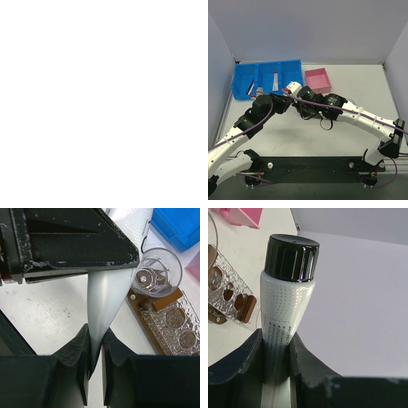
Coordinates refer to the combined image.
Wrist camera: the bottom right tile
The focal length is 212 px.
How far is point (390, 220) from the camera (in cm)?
70.9
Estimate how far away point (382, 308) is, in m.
0.783
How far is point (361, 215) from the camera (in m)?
0.736
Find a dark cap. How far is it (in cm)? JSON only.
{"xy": [291, 257], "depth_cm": 9.9}
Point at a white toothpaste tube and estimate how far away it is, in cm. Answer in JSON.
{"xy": [287, 296], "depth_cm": 10.6}
